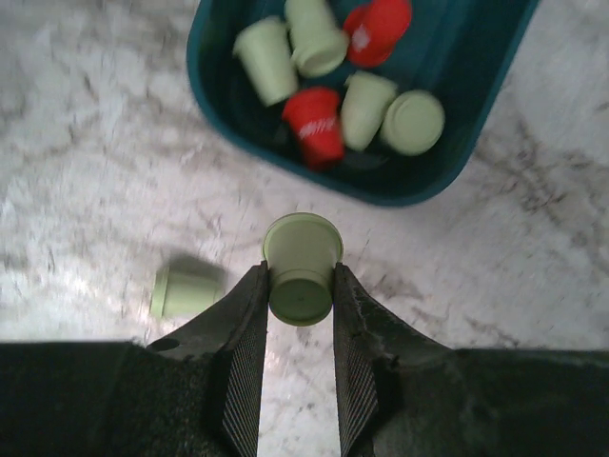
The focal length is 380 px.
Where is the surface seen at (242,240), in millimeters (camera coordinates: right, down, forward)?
(-46, 7, 269)

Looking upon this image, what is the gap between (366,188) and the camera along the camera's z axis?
0.246m

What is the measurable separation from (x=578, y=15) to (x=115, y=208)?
0.363 metres

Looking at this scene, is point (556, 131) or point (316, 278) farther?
point (556, 131)

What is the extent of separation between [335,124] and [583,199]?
0.219 metres

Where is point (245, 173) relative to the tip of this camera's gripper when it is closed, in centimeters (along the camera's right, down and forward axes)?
(-3.8, -5.8, 11.4)

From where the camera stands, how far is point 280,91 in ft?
0.758

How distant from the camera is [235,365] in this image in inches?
2.81

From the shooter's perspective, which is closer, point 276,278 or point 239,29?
point 276,278

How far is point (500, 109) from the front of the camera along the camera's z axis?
27.8 cm

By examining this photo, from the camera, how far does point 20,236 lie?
0.822 ft

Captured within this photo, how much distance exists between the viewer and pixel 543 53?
276mm

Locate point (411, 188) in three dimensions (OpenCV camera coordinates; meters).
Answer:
(0.063, -0.026, 0.224)

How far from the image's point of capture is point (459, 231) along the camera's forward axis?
0.947 ft

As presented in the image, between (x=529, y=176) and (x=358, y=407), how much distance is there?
28.5cm

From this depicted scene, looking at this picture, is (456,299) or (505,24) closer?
(505,24)

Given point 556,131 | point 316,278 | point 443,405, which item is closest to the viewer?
point 443,405

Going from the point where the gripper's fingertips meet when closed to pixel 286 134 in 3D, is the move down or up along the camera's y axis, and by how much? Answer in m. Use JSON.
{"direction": "up", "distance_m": 0.084}

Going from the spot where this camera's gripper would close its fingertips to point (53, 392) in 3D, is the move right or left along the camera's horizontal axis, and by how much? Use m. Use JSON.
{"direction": "left", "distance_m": 0.016}

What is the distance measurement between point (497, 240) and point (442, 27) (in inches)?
6.46

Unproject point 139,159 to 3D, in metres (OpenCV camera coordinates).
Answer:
(-0.114, -0.048, 0.253)

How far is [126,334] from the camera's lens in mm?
269

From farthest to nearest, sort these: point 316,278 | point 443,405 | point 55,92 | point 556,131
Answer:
point 556,131
point 55,92
point 316,278
point 443,405

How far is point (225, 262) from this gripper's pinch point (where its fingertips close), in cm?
13.2

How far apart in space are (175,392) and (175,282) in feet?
0.714

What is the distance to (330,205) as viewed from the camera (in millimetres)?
274

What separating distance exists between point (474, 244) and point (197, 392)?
28.4 cm
